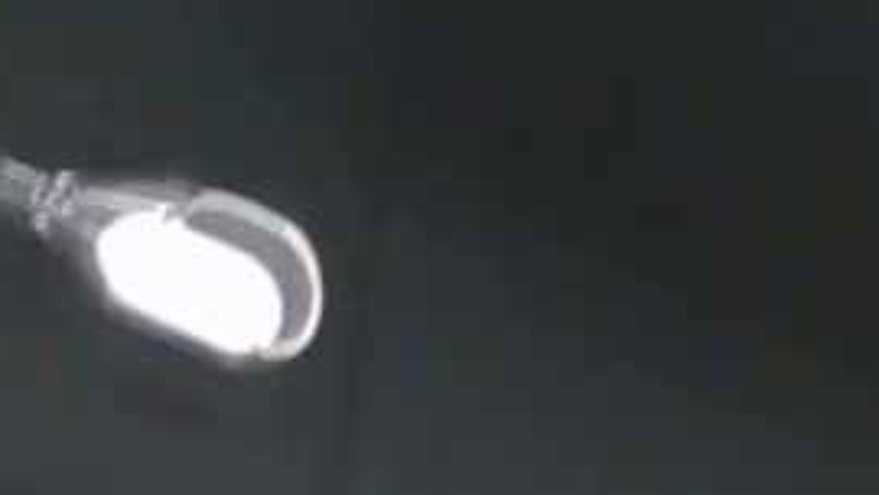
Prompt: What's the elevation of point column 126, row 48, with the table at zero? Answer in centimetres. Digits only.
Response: 0.0

